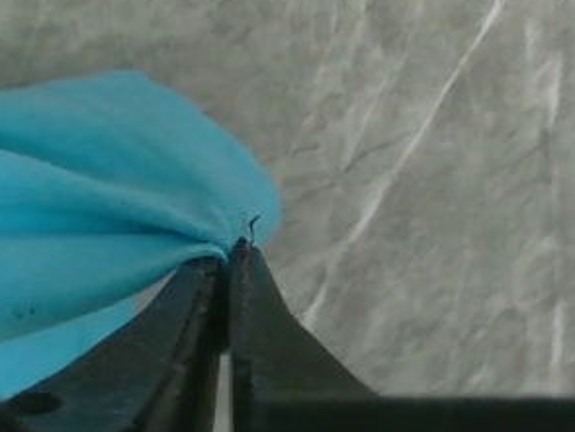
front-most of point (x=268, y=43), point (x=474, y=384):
point (x=268, y=43)
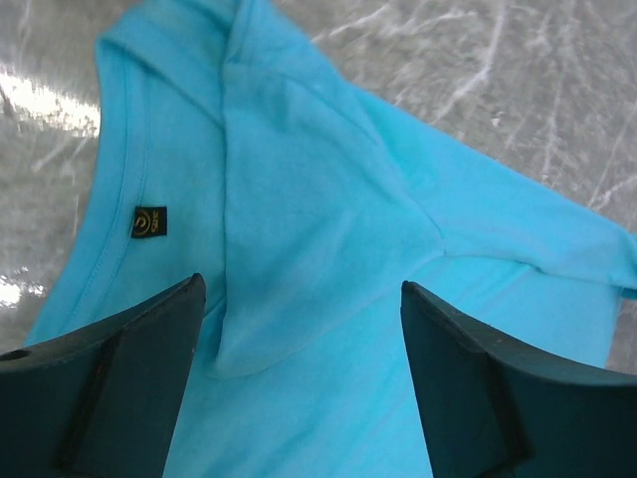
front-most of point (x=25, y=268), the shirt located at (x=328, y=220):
point (x=25, y=268)
